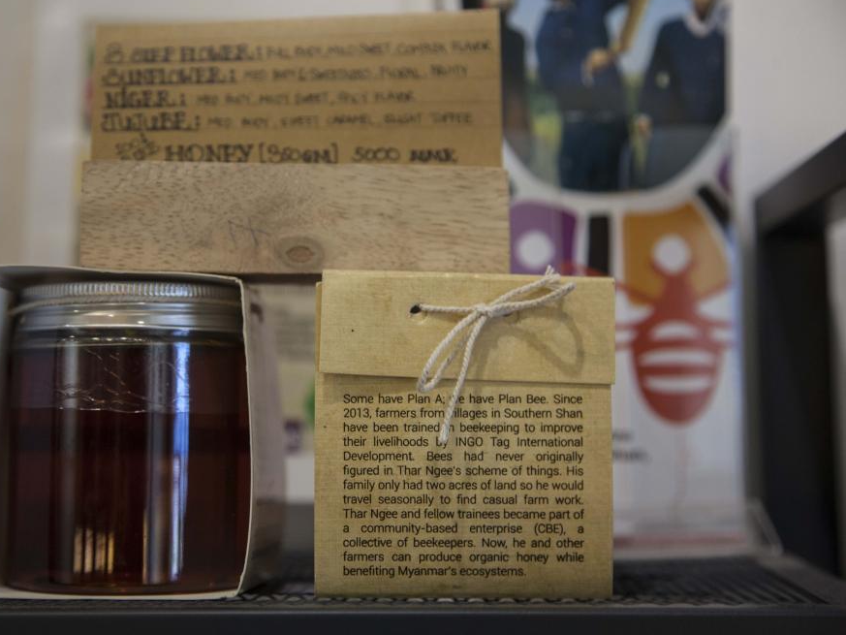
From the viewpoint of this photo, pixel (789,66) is 20.8 inches away.
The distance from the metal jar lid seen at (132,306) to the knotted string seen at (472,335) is 3.9 inches.
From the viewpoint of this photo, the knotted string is 15.3 inches away.
